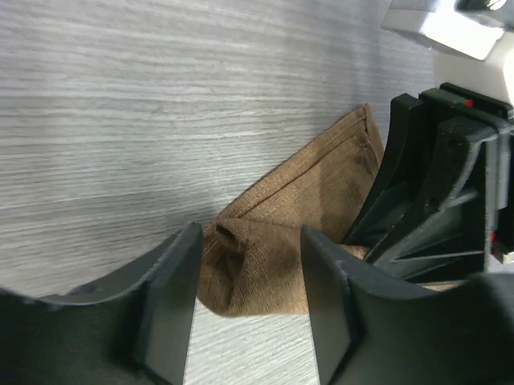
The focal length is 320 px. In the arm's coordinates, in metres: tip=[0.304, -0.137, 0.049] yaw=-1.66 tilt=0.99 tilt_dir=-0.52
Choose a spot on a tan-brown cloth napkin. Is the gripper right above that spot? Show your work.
Tan-brown cloth napkin: at (252, 277)
Spot straight below the gripper: (223, 226)
Error right in the picture ≈ 0.009 m
Error up in the picture ≈ -0.025 m
Picture right, in the arm's axes = (cos(yaw), sin(yaw)) = (cos(-1.66), sin(-1.66)) = (-0.089, -0.996)
Picture up, in the arm's axes = (-sin(yaw), cos(yaw)) = (0.996, -0.089)
Move = error right × picture right + error up × picture up = 0.009 × (-0.089, -0.996) + (-0.025) × (0.996, -0.089) = (-0.026, -0.007) m
Goal = tip + move = (0.304, -0.137) + (-0.026, -0.007) = (0.278, -0.144) m
Length of the move = √((-0.026)² + (-0.007)²) = 0.027 m
Lined up (within 0.02 m)? 0.027 ≥ 0.02, so no
